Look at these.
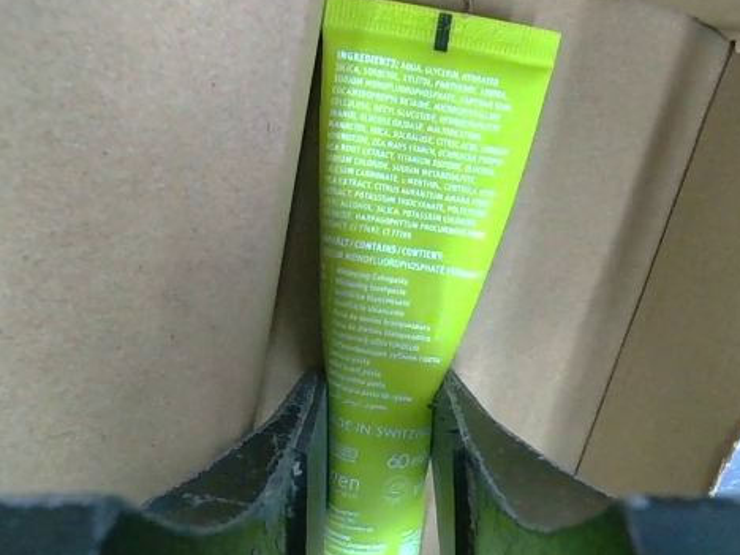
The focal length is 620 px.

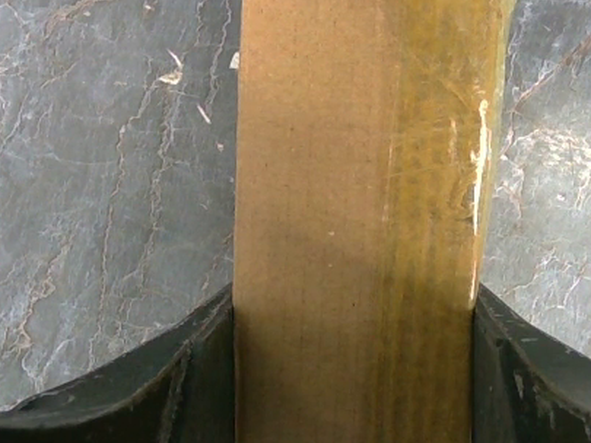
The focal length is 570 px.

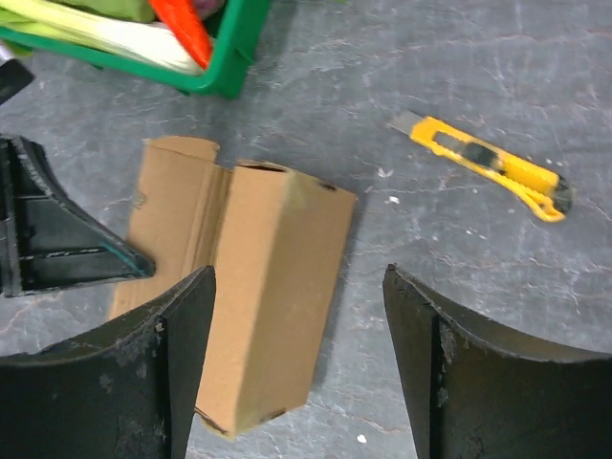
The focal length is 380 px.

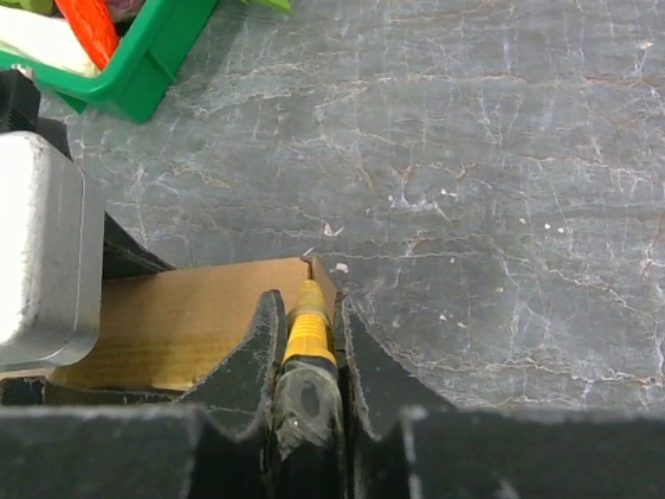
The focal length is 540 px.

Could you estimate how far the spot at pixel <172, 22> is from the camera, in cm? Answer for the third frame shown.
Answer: I'd say 30.3 cm.
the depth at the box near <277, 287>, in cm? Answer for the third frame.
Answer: I'd estimate 25.7 cm.
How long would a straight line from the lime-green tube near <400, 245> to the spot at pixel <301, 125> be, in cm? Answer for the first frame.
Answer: Looks like 3.6 cm.
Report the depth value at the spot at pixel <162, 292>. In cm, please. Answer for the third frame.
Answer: Close to 27.6 cm.
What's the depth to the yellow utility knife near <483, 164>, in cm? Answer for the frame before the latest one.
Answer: 28.3 cm, roughly.
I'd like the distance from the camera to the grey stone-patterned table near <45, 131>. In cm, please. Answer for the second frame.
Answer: 22.2 cm, roughly.
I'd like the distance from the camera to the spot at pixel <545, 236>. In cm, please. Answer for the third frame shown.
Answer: The spot at pixel <545, 236> sits about 27.7 cm away.
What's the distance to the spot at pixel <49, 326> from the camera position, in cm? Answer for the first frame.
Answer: About 14.4 cm.
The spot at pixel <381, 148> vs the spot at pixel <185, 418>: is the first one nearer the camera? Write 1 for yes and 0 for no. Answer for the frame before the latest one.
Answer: 0
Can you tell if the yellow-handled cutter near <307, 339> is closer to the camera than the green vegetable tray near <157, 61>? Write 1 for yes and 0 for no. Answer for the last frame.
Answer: 1
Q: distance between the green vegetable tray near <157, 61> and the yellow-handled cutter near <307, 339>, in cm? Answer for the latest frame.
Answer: Approximately 30.8 cm.
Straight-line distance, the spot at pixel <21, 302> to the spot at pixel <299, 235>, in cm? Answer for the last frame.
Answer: I get 24.5 cm.
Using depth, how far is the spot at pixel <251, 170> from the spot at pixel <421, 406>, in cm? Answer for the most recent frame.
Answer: Roughly 29.5 cm in a straight line.
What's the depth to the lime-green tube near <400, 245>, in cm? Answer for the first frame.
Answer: About 12.2 cm.
